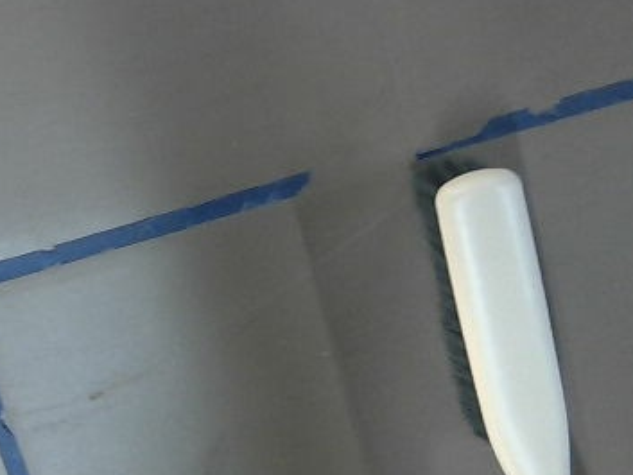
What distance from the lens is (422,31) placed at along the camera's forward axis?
40.2cm

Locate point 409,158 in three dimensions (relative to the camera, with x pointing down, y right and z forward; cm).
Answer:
(-3.8, 4.5, 41.1)

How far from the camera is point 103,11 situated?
1.259ft

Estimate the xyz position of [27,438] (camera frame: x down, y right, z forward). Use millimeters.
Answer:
(101, -145, 409)

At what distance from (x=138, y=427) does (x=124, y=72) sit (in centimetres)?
17.6

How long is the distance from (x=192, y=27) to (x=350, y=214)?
0.117 m

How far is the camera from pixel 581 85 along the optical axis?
41.5 centimetres

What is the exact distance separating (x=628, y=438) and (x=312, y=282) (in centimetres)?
18.8

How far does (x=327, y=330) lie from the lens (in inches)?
16.50

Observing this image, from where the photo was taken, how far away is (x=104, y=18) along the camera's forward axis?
1.261ft

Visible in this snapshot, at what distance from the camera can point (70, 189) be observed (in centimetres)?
39.4

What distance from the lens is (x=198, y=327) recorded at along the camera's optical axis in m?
0.411

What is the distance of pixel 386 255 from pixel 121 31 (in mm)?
167

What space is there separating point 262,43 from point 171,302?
13.3cm

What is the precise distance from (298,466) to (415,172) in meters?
0.162

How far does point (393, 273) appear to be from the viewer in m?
0.418

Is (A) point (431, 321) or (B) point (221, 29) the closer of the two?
(B) point (221, 29)

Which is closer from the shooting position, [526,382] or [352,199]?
[526,382]

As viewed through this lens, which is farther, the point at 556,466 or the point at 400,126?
the point at 400,126

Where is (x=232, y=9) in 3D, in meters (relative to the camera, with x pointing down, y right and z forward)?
(-0.107, -0.040, 0.390)

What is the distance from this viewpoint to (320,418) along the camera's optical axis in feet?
1.396
